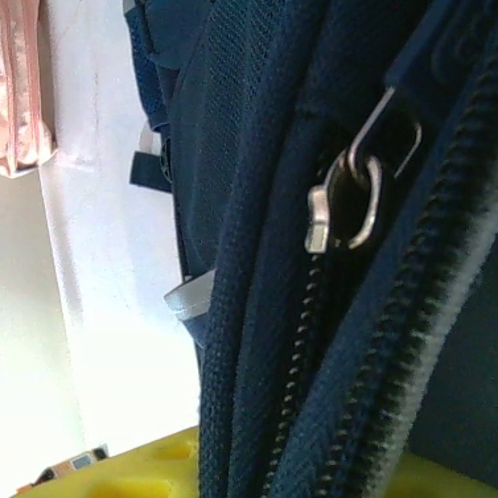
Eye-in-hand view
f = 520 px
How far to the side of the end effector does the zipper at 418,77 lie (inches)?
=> right: 0.6 in
